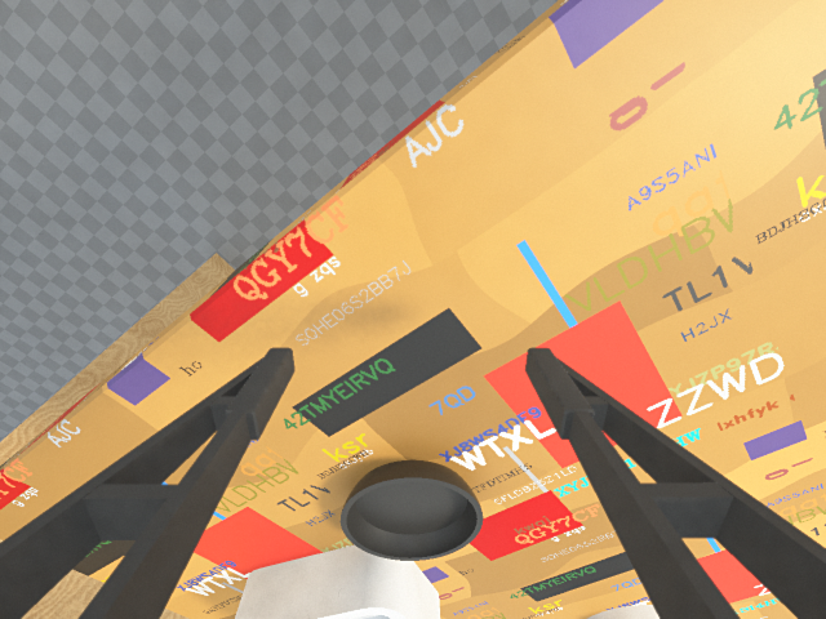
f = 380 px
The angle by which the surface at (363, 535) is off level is 73 degrees.
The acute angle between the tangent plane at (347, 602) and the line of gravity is 0 degrees.
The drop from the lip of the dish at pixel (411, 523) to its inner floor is 11mm.
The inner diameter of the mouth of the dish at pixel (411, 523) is 69mm.
